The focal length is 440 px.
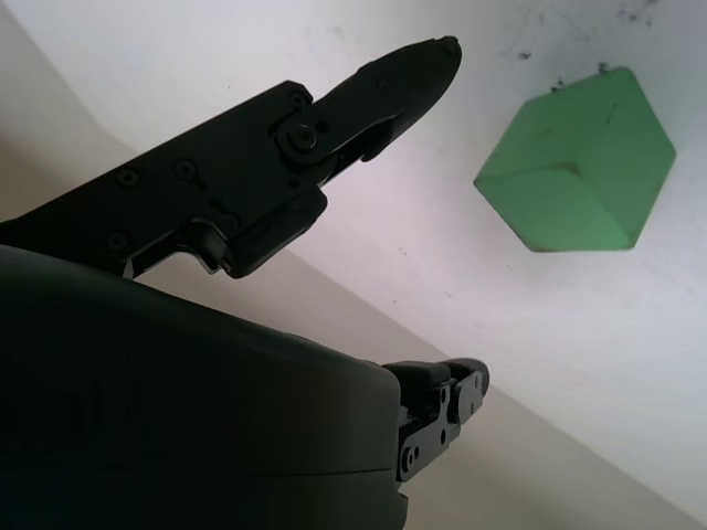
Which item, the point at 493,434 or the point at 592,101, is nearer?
the point at 592,101

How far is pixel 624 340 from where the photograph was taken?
32.7 cm

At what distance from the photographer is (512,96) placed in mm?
200

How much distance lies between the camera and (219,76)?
0.338 m

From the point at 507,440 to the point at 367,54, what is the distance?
2.266 ft

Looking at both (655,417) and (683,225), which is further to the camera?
(655,417)

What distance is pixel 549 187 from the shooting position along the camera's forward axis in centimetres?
16.2

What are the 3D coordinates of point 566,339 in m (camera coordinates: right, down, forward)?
(0.179, 0.064, 0.379)

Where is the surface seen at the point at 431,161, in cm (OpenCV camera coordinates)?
(4.4, -6.7, 27.7)

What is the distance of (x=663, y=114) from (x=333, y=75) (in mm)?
171

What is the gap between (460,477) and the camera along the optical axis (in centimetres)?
73.5

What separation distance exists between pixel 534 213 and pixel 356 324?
547mm

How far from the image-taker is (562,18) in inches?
6.24

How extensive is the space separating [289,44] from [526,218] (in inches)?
6.80

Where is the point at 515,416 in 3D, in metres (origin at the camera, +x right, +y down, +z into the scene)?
(0.249, 0.246, 0.706)

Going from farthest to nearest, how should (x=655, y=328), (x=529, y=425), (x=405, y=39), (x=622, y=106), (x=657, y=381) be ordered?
(x=529, y=425)
(x=657, y=381)
(x=655, y=328)
(x=405, y=39)
(x=622, y=106)

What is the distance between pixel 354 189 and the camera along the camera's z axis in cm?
37.3

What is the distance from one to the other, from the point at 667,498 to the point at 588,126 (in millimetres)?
766

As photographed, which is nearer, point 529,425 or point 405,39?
point 405,39

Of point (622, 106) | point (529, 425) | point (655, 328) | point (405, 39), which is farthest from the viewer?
point (529, 425)

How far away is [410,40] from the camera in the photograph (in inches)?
8.04

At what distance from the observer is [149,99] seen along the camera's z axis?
1.539 feet

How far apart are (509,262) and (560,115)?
6.56 inches
